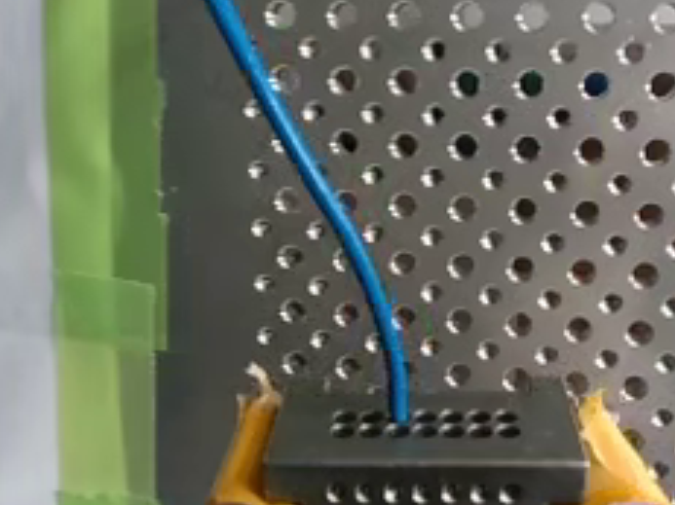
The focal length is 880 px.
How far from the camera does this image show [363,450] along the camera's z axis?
0.363ft

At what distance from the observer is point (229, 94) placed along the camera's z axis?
0.985 ft

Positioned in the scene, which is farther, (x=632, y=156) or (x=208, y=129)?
(x=208, y=129)

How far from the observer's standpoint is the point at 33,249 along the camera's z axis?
0.34 metres

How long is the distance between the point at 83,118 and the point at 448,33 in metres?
0.13

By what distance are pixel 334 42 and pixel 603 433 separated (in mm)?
196

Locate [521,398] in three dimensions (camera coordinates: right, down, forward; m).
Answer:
(0.026, 0.020, 0.120)

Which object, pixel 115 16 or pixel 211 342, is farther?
pixel 211 342

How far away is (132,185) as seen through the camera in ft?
1.04

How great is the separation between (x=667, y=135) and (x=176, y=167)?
16.3cm

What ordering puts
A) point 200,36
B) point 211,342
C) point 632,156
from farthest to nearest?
point 211,342 → point 200,36 → point 632,156

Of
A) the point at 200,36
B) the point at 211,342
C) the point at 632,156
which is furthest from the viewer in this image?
the point at 211,342

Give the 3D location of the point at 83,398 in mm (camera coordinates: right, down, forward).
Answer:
(-97, 56, 344)

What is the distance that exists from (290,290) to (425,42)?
9.7 cm

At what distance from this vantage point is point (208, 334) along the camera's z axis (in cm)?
32.5

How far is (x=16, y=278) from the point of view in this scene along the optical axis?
34.0 centimetres

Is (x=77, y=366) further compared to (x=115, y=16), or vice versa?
(x=77, y=366)

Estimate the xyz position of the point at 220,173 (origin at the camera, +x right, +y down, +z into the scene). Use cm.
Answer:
(-4.0, -2.7, 30.8)

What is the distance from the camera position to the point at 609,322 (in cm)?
28.9

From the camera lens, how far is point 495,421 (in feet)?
0.38

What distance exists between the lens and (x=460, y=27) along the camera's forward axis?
0.911 ft

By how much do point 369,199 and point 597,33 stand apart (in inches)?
3.52

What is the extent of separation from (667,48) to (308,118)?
11.6cm
